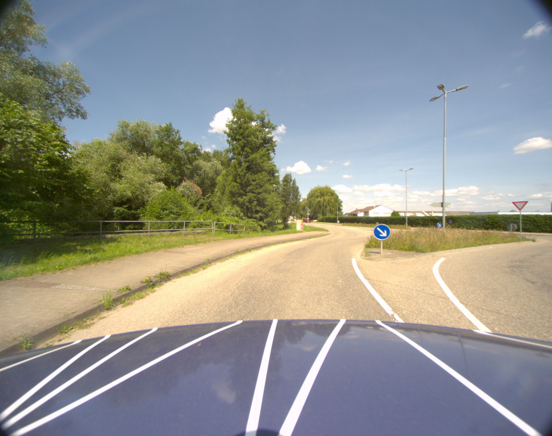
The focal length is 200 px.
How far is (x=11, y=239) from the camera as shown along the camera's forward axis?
18.0 ft

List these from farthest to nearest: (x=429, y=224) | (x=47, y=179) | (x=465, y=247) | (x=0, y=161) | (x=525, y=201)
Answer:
(x=429, y=224), (x=525, y=201), (x=465, y=247), (x=47, y=179), (x=0, y=161)

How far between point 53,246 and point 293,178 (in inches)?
1251

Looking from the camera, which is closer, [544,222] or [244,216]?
[244,216]

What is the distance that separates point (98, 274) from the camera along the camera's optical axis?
5316mm

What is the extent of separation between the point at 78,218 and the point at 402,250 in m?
28.6

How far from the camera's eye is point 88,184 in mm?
8488

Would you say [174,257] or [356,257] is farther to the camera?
[356,257]

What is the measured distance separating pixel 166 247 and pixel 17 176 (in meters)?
4.88

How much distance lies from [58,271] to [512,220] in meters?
46.0

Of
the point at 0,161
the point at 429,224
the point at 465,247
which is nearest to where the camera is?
the point at 0,161

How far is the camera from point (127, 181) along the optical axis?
82.5ft

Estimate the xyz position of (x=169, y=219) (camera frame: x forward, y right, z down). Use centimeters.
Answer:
(1798, -958, 16)

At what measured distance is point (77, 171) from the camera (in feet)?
26.3

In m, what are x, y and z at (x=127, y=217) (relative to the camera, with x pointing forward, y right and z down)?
(26.12, -19.48, -0.05)

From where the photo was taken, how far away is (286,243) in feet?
47.0

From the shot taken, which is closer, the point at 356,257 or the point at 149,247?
the point at 356,257

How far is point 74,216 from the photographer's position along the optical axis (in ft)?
71.9

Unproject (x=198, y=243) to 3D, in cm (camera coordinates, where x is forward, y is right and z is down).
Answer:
(1116, -433, 140)

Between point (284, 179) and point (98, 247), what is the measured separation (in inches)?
1155

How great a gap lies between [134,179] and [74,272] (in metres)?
23.9

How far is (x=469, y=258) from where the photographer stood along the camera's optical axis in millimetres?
8480

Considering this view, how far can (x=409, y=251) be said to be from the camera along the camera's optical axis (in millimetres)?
8876
